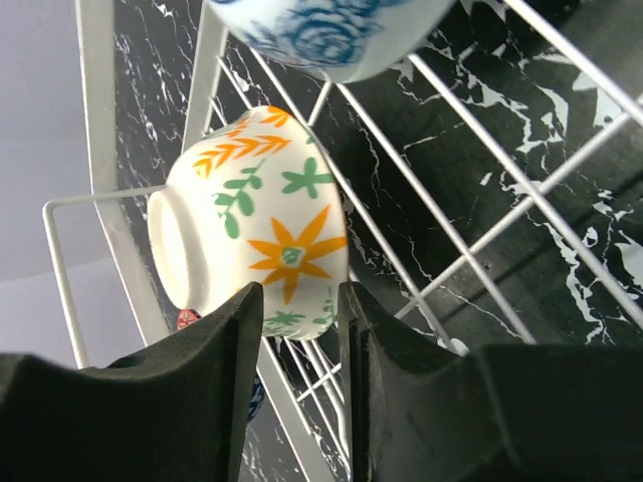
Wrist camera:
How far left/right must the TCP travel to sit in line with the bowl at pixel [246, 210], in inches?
0.8 in to the left
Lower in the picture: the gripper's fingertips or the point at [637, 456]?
the point at [637, 456]
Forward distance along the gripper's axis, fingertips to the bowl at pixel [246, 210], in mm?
23 mm
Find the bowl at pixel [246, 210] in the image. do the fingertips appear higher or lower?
lower
